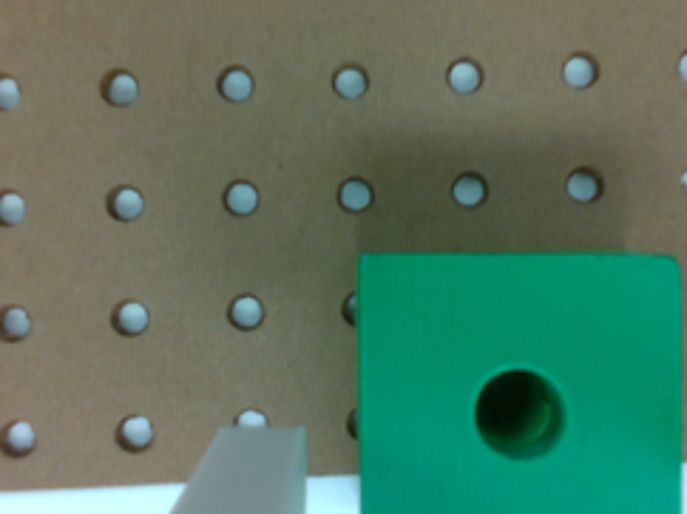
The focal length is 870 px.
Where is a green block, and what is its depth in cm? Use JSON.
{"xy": [520, 390], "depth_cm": 18.1}
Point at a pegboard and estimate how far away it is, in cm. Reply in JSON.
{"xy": [290, 24], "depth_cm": 18.6}
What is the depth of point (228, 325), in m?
0.186
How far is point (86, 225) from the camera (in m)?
0.185
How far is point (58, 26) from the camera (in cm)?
18.6
